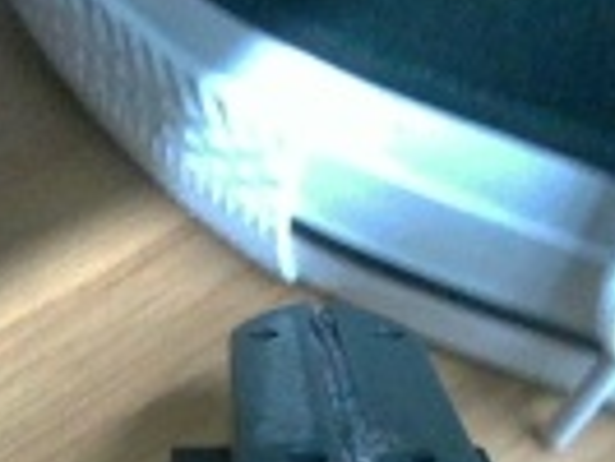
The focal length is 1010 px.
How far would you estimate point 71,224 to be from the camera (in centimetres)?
13.5

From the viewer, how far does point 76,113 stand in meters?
0.146

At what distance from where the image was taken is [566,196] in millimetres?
105

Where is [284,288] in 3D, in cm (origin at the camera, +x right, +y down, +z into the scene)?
(-0.3, 0.7, 12.8)

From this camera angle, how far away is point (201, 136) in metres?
0.117

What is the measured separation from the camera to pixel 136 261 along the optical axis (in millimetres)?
131

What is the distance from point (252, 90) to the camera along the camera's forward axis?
0.110 metres

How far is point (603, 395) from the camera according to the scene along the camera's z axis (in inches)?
4.40

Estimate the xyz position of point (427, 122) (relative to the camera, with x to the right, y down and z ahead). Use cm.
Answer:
(1.2, -1.1, 10.7)

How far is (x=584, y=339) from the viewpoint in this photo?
0.113 m

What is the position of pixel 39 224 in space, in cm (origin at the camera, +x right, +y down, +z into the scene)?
(-3.6, -0.1, 13.5)

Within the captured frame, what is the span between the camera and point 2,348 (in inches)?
4.85
